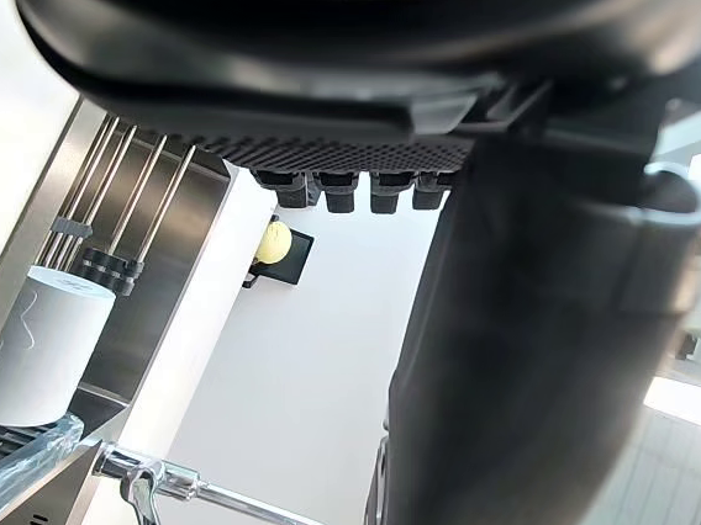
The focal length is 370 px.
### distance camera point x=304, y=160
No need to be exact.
Roughly 3 inches

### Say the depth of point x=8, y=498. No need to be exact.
Roughly 11 inches

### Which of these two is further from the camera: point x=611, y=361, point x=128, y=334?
Point x=128, y=334

